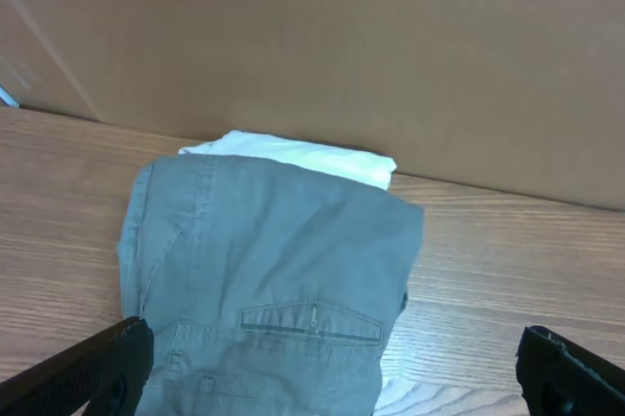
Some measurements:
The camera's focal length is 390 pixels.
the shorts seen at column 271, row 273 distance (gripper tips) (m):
0.259
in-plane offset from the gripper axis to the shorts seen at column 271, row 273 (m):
left: 0.059 and down: 0.137
